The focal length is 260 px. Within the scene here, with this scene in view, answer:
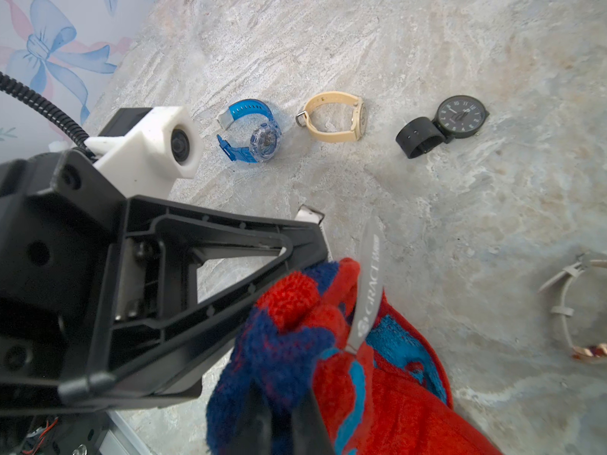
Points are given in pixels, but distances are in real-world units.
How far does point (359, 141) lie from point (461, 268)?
0.488 ft

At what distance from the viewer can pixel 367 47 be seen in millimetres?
306

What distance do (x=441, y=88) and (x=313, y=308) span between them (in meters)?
0.276

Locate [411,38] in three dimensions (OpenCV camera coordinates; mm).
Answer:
(119, -197, 293)

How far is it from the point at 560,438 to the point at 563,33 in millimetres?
311

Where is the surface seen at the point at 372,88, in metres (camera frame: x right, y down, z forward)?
(0.076, -0.144, 0.289)

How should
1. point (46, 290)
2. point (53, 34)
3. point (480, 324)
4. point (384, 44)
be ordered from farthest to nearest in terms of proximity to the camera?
point (53, 34), point (384, 44), point (480, 324), point (46, 290)

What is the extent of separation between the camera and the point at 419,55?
28.4 cm

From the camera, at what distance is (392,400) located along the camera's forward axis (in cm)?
19.2

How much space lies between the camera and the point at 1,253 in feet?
0.198

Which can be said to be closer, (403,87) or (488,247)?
(488,247)

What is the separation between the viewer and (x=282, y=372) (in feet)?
0.222

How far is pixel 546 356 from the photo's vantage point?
0.192 meters

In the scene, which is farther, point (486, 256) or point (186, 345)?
point (486, 256)

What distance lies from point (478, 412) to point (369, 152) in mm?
219

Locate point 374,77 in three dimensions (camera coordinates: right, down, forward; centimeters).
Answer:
(7.9, -15.8, 29.2)

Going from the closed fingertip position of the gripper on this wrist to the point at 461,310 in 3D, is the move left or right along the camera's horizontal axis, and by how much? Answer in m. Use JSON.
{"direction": "right", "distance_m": 0.130}

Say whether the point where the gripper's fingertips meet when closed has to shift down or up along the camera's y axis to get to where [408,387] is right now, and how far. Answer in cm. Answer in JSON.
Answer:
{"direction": "down", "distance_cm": 6.0}

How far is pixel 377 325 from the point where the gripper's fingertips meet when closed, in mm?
139

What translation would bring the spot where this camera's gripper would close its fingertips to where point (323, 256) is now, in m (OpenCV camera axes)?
(0.012, -0.040, 0.004)

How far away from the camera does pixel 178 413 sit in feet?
0.814

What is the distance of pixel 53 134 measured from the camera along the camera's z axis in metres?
0.450

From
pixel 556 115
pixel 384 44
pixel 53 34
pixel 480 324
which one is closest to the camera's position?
pixel 480 324

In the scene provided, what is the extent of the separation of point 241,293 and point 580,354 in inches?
8.79

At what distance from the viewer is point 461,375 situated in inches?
7.89

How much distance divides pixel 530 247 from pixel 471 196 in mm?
55

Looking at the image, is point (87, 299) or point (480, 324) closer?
point (87, 299)
